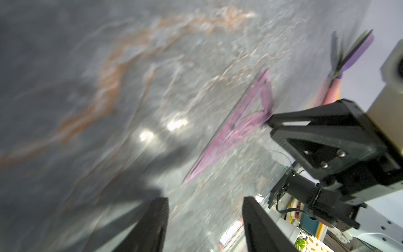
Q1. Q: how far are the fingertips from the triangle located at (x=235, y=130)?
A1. Approximately 66 millimetres.

